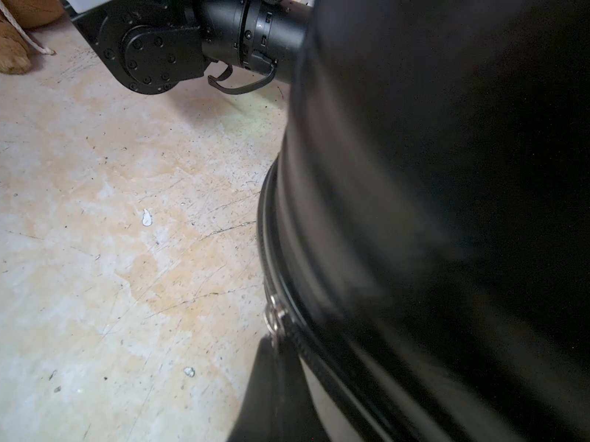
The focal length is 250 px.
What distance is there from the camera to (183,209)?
0.229 metres

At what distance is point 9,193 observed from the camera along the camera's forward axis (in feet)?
0.675

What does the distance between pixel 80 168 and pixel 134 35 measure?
0.483ft

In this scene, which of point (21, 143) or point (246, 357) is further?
point (21, 143)

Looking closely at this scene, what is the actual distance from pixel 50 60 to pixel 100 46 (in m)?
0.250

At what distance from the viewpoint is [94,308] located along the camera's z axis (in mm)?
180

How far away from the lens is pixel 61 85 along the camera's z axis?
0.274 metres

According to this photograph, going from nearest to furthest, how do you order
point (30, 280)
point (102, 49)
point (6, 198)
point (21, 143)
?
point (102, 49) → point (30, 280) → point (6, 198) → point (21, 143)

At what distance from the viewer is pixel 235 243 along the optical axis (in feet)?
0.733

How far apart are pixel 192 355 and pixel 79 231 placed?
0.476ft

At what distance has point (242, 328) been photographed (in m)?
0.193

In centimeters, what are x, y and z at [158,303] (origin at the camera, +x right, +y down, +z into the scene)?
(-11.0, 6.2, 19.0)

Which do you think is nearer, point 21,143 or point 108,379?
point 108,379

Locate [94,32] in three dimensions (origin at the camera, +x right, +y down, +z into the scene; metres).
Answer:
(-0.128, -0.113, 0.145)

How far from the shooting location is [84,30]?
0.464 ft

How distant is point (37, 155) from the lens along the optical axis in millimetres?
227

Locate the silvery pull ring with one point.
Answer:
(272, 316)

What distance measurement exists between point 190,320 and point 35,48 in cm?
39.8
